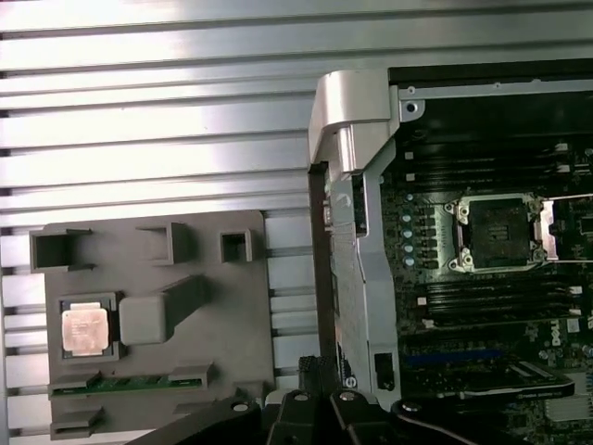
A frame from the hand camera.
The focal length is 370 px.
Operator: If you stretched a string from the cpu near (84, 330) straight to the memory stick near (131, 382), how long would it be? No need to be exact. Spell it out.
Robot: seven centimetres
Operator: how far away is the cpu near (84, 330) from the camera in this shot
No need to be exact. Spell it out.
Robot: thirty-four centimetres
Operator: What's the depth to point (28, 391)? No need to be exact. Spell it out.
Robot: thirty-six centimetres
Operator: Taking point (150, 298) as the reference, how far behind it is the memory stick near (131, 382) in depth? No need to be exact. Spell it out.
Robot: twelve centimetres
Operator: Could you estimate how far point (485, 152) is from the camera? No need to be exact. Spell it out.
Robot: thirty-six centimetres
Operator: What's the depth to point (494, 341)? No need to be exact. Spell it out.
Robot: thirty-five centimetres
